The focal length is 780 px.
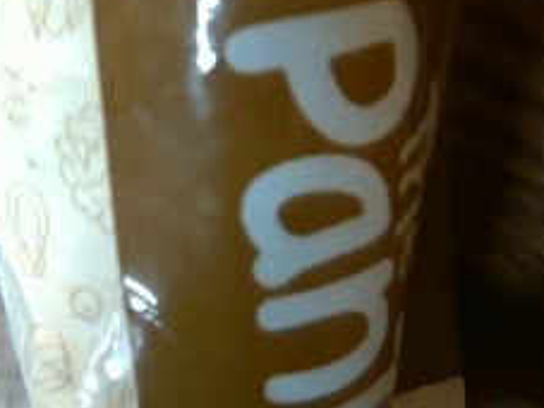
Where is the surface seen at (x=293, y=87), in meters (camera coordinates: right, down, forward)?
(0.001, -0.007, 0.050)

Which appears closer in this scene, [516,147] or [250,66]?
[250,66]

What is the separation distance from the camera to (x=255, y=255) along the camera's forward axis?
0.175 ft

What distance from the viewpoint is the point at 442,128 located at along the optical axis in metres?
0.098

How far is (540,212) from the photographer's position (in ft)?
0.308

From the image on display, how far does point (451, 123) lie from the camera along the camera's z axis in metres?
0.097

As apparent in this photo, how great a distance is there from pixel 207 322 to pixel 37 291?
1.4 centimetres

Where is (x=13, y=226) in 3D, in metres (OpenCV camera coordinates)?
(-0.020, 0.002, 0.060)

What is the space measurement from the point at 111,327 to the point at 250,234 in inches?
0.51

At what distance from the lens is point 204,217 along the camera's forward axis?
0.172ft

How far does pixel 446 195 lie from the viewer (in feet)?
0.325

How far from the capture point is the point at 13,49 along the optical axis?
5.5cm

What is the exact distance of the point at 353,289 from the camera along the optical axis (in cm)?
5.7

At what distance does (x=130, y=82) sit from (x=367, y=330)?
0.082 feet

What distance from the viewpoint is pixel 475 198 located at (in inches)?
3.85

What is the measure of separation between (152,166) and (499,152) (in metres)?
0.055

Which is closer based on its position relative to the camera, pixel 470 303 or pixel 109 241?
pixel 109 241

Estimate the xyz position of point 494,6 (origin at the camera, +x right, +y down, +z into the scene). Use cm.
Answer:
(2.6, -2.3, 9.0)

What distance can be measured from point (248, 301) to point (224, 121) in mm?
13

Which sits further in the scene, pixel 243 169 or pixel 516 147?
pixel 516 147
